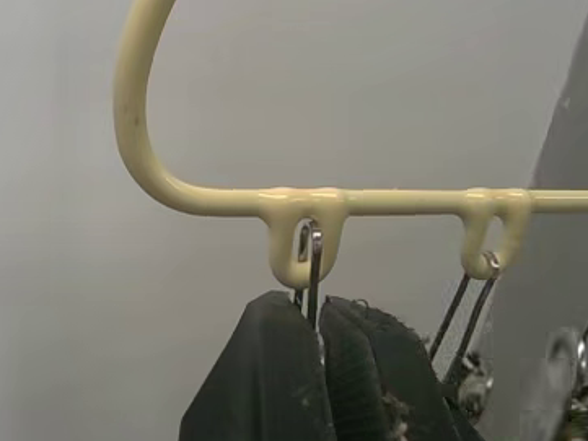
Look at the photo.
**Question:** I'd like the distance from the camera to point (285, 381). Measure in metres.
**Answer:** It's roughly 0.072m from the lens.

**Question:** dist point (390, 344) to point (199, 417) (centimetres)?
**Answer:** They're about 2.5cm apart.

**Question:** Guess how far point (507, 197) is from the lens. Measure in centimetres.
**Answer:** I'd say 14.0cm.

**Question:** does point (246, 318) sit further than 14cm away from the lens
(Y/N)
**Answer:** N.

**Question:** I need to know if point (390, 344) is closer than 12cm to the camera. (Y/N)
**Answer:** Y.

